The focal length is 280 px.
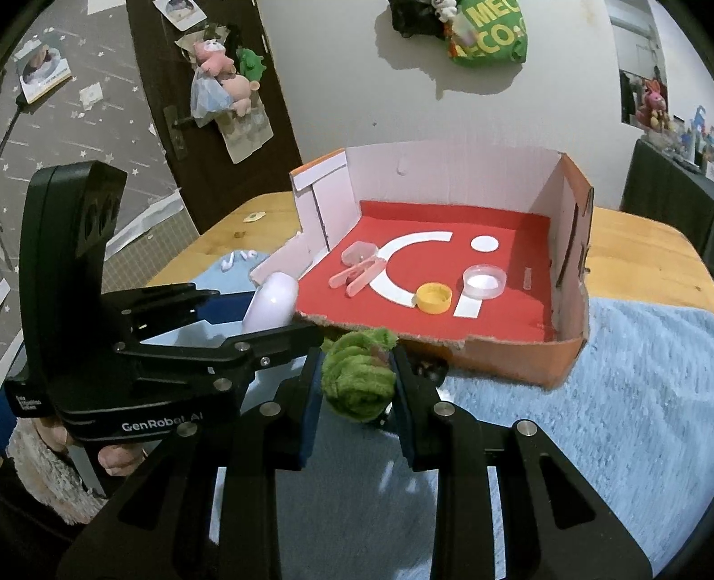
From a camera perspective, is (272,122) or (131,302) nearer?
(131,302)

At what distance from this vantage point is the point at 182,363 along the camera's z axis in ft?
0.313

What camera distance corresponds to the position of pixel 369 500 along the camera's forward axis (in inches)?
5.12

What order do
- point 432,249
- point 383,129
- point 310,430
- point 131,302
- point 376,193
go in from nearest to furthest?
point 310,430
point 131,302
point 432,249
point 376,193
point 383,129

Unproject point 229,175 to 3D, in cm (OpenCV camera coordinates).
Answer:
(-62.2, -55.5, 116.5)

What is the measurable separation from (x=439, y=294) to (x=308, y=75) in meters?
1.524

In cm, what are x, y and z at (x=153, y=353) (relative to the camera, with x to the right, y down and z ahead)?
(-8.6, 2.7, 9.2)

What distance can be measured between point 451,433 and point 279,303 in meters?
0.101

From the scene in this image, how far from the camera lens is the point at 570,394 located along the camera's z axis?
0.140 meters

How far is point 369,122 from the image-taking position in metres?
1.233

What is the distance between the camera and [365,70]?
103.1cm

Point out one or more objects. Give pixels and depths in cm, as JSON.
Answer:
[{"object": "cardboard box", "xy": [514, 358], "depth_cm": 13.9}]

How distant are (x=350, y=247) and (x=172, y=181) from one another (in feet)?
3.307

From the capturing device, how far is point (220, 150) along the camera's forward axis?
3.554 feet

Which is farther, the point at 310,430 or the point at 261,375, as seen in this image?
the point at 261,375

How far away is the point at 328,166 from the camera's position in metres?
0.316

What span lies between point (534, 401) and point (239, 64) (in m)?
1.563

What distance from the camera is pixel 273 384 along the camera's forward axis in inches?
8.36
